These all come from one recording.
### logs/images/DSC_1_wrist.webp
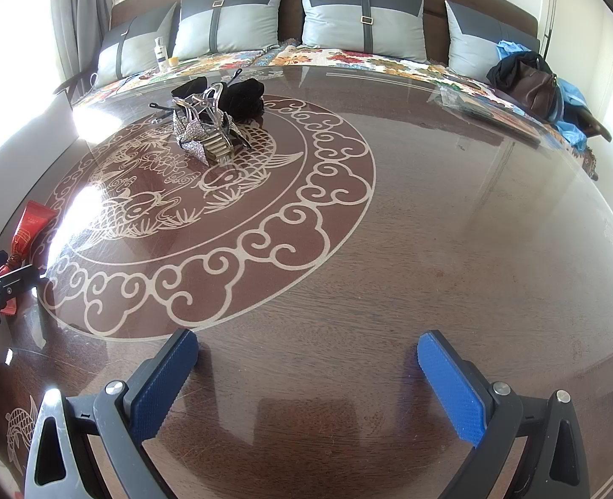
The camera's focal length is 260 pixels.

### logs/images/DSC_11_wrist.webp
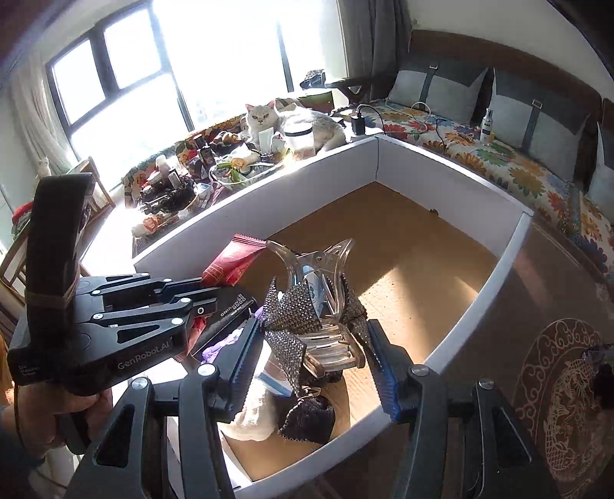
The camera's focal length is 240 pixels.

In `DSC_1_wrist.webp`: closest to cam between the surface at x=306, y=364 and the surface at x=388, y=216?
Looks like the surface at x=306, y=364.
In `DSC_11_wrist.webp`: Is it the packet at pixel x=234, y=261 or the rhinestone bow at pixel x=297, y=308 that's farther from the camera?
The packet is further away.
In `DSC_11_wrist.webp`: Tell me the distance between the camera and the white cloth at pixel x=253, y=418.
Around 7.1in.
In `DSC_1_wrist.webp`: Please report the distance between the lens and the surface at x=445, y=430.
Maybe 3.3in.
